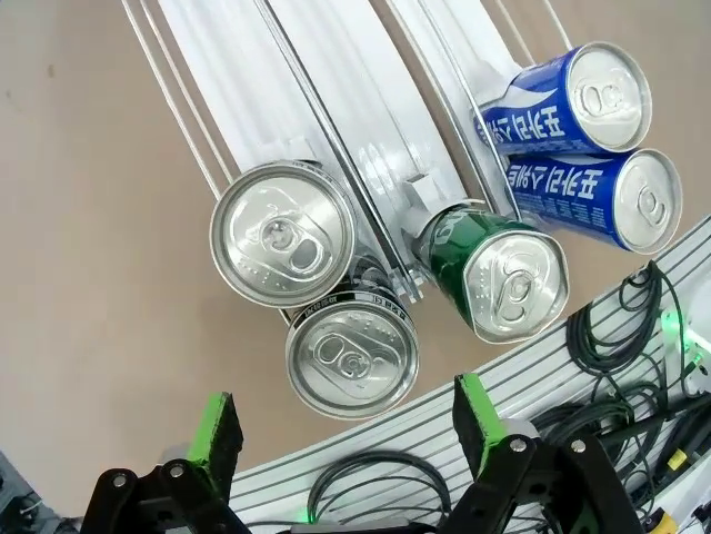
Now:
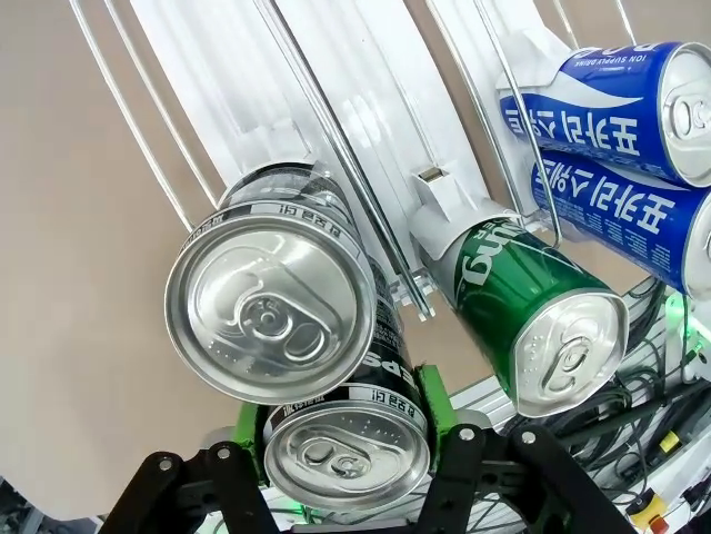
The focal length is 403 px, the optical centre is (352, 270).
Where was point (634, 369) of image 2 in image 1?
[636, 384]
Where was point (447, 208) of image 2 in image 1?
[426, 201]
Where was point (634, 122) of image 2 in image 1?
[555, 108]
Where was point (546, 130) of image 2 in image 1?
[505, 135]
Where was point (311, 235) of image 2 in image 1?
[312, 180]
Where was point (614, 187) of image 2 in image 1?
[561, 172]
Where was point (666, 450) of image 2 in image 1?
[674, 467]
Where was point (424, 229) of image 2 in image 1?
[410, 221]
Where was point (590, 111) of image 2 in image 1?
[529, 109]
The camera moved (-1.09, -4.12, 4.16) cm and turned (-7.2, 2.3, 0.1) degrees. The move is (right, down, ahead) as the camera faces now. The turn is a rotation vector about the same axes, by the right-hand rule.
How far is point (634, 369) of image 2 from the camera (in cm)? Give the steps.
Match in image 1: (636, 384)
Lens distortion: too large to triangulate
Depth ≈ 51.0 cm
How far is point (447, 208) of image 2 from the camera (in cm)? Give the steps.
Match in image 1: (426, 201)
Lens distortion: small
Corrected for the turn = (426, 201) rotated by (7.2, -2.3, -0.1) degrees = (411, 148)
Disparity in y = 148 − 208 = -60 px
Pixels from centre = 148 − 270 = -122 px
Depth = (focal length × move down − pixels from centre × move ahead) ÷ disparity = (403 × (-4.12) − (-122) × 4.16) ÷ (-60) = (-1660.36 − (-507.52)) ÷ (-60) = -1152.84 ÷ (-60) = 19.2 cm
